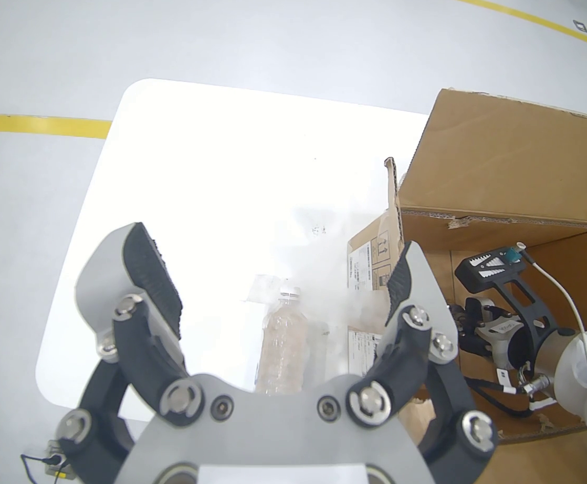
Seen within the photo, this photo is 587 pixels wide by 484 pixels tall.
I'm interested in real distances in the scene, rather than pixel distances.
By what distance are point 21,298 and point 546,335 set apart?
1.50 meters

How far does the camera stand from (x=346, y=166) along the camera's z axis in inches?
18.47

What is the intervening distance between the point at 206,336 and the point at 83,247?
25.3cm

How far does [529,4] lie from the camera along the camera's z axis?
1.64m

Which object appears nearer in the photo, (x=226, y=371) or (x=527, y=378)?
(x=527, y=378)

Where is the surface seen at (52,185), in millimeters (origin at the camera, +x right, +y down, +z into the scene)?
(-1073, -249, 998)

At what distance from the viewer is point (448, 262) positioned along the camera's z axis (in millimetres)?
444

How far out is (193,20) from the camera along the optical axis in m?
1.27

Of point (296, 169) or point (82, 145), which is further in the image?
point (82, 145)

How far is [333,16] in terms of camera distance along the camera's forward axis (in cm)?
137.6

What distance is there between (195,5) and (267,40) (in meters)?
0.50

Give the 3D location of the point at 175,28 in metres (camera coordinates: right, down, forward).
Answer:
(-0.653, -1.186, 1.247)

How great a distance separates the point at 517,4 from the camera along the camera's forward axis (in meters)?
1.62

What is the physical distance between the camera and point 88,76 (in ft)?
3.71

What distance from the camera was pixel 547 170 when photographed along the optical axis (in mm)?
257

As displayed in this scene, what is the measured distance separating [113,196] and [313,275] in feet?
1.21

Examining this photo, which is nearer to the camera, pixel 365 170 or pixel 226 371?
pixel 226 371

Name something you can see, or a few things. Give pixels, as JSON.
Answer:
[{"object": "white cable", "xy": [573, 306]}]
